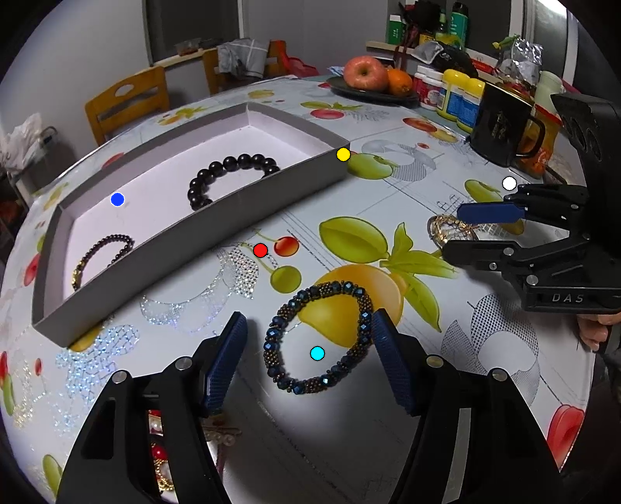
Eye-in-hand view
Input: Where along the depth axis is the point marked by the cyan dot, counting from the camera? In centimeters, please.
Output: Around 11.6 centimetres.
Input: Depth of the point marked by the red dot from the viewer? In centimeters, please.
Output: Around 15.9 centimetres.
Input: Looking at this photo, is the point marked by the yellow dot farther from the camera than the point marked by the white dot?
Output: No.
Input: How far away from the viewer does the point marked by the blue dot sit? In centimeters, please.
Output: Around 20.3 centimetres.
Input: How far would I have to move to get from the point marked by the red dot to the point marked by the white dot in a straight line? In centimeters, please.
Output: Around 32.6 centimetres.
